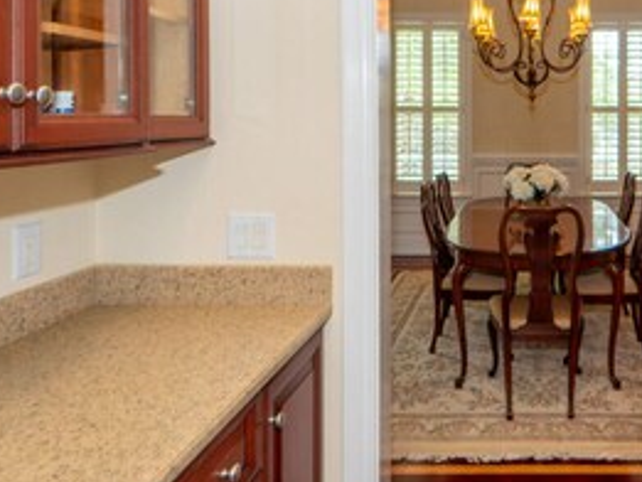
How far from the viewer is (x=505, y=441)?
11.1ft

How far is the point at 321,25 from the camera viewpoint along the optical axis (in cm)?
214

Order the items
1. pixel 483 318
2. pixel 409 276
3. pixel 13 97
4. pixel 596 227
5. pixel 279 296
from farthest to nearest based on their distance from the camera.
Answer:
1. pixel 409 276
2. pixel 483 318
3. pixel 596 227
4. pixel 279 296
5. pixel 13 97

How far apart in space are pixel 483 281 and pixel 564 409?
4.15ft

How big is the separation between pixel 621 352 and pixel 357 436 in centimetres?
266

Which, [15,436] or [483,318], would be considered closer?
[15,436]

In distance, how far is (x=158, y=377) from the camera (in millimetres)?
1666

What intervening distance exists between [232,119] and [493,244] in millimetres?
1986

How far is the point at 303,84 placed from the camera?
217cm

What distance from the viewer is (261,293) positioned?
7.39ft

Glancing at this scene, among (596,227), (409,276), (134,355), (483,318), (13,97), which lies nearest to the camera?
(13,97)

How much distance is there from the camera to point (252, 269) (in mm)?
2255

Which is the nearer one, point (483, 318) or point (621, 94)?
point (483, 318)

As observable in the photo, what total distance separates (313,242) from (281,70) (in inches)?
18.9

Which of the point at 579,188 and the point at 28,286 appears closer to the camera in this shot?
the point at 28,286

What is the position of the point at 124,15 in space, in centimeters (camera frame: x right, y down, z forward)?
(-39, -47, 171)

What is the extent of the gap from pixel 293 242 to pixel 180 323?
36 cm

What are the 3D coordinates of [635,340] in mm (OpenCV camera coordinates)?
(1907, 609, 4588)

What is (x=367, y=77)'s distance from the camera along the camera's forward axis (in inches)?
83.1

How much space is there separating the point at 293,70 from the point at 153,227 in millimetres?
581

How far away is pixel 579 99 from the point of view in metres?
7.36

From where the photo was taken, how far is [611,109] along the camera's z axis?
731 cm

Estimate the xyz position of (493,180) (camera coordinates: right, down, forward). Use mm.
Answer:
(1708, -595, 7604)
